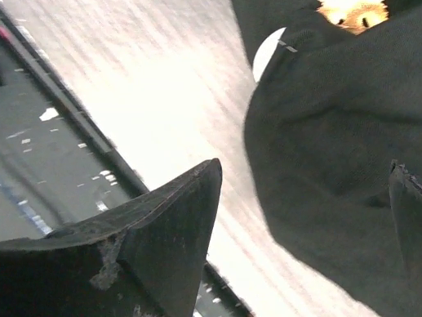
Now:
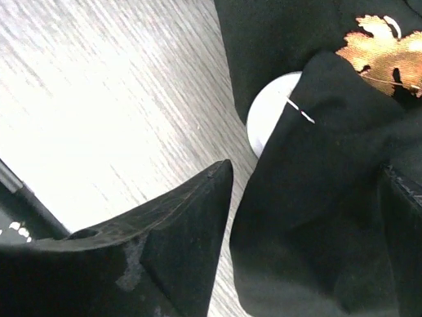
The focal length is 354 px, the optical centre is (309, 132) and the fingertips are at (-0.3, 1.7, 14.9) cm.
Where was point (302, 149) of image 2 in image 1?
[287, 68]
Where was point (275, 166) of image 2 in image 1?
[270, 83]
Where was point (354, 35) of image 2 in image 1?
out of view
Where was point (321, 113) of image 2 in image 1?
[302, 44]
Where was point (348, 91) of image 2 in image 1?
[322, 28]
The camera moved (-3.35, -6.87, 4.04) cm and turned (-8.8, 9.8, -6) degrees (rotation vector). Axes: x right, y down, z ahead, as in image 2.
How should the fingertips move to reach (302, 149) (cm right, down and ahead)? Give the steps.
Match in image 1: (287, 68)
Lens distortion: small
Corrected for the turn = (287, 68) rotated by (8.8, -9.8, 6) degrees = (233, 2)
Disparity in y = 2 - 149 = -147 px
Pixels from centre = 2 - 132 = -130 px
Depth = (focal length * move down - pixels from centre * move ahead) / disparity = (354 * (-6.87) - (-130) * 4.04) / (-147) = (-2431.98 - (-525.2)) / (-147) = -1906.78 / (-147) = 13.0 cm
Right of the camera = (x - centre x) * depth / focal length = (302 - 309) * 13.0 / 354 = -0.3 cm
Down from the camera = (y - centre y) * depth / focal length = (149 - 132) * 13.0 / 354 = 0.6 cm
From the fingertips = (right, down, depth) - fingertips = (-0.3, 0.6, 13.0) - (-0.3, 1.7, 14.9) = (0.0, -1.1, -1.9) cm
Between the fingers? no
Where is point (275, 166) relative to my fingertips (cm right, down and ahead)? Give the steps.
Match in image 1: (270, 83)
Lens distortion: small
Corrected for the turn = (270, 83) rotated by (8.8, -9.8, 6) degrees = (213, 16)
Disparity in y = 16 - 166 = -150 px
Pixels from centre = 16 - 132 = -116 px
Depth = (focal length * move down - pixels from centre * move ahead) / disparity = (354 * (-6.87) - (-116) * 4.04) / (-150) = (-2431.98 - (-468.64)) / (-150) = -1963.34 / (-150) = 13.1 cm
Right of the camera = (x - centre x) * depth / focal length = (275 - 309) * 13.1 / 354 = -1.3 cm
Down from the camera = (y - centre y) * depth / focal length = (166 - 132) * 13.1 / 354 = 1.3 cm
From the fingertips = (right, down, depth) - fingertips = (-1.3, 1.3, 13.1) - (-0.3, 1.7, 14.9) = (-1.0, -0.4, -1.8) cm
Between the fingers? maybe
